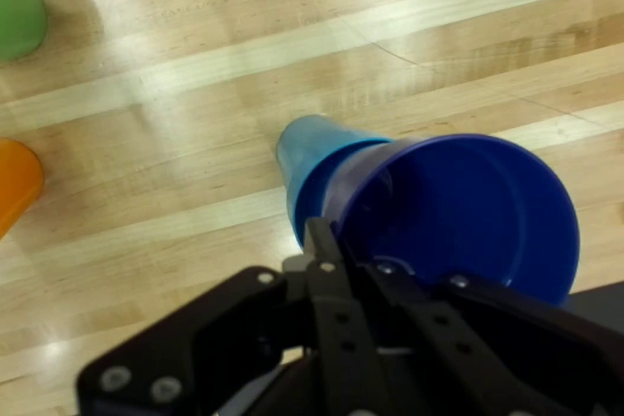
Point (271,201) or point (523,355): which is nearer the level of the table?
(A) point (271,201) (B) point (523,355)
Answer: A
